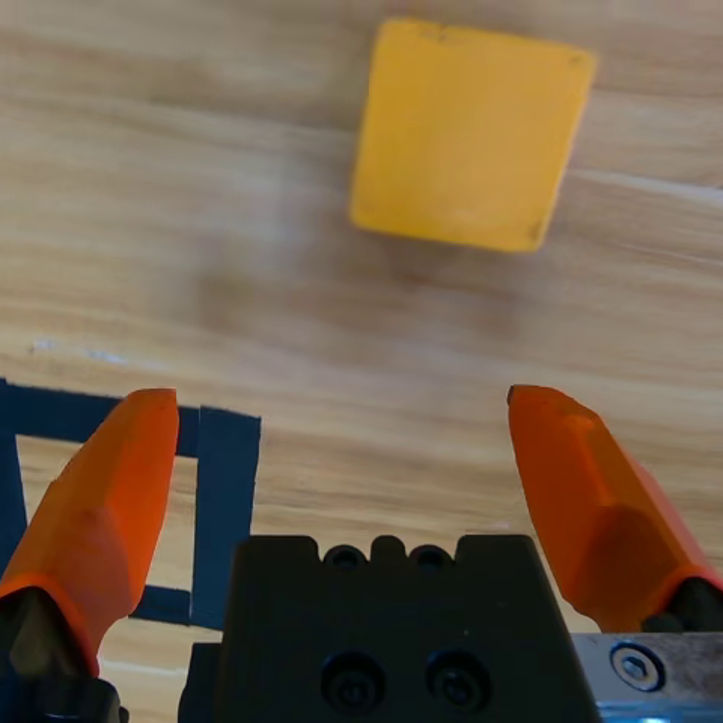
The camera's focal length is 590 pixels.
Question: What's the minimum gripper opening that fits around the yellow cube?
a. 3 centimetres
b. 9 centimetres
c. 2 centimetres
d. 5 centimetres
Answer: d

Question: So how far is the tape square at (x=228, y=499) from the yellow cube at (x=472, y=134)?
a. 14 centimetres
b. 7 centimetres
c. 4 centimetres
Answer: a

Question: Can you tell me whether the tape square or the yellow cube is closer to the camera?
a. the yellow cube
b. the tape square
Answer: a

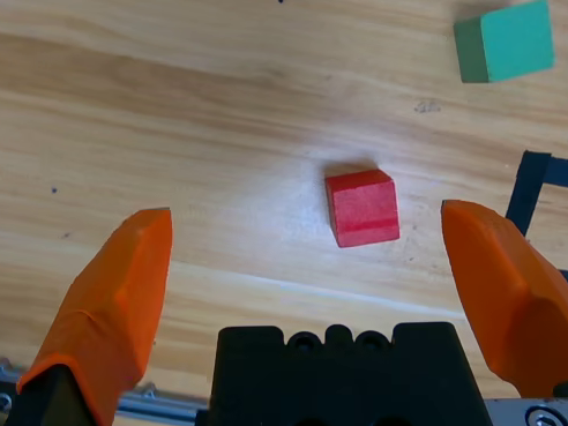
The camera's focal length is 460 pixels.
Question: What's the minimum gripper opening that fits around the red cube at (x=361, y=207)?
a. 4 centimetres
b. 1 centimetre
c. 2 centimetres
Answer: a

Question: So how far is the red cube at (x=361, y=207) from the green cube at (x=506, y=40)?
a. 28 centimetres
b. 13 centimetres
Answer: b

